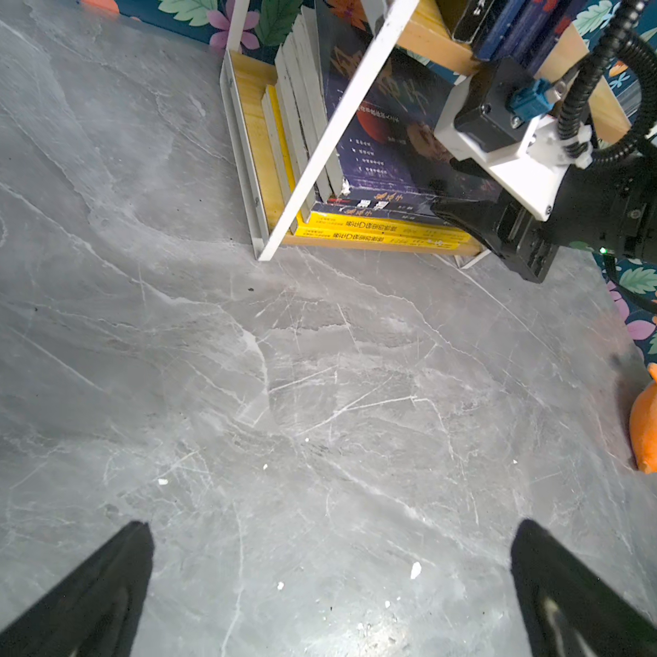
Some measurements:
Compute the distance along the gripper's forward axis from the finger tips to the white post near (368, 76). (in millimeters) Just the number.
161

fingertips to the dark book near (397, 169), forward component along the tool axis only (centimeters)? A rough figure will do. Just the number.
27

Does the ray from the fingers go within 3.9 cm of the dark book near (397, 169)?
No

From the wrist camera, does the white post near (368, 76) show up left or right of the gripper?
right

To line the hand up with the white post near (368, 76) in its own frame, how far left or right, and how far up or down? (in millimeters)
right: 20; up: 113

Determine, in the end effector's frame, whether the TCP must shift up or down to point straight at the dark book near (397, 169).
up

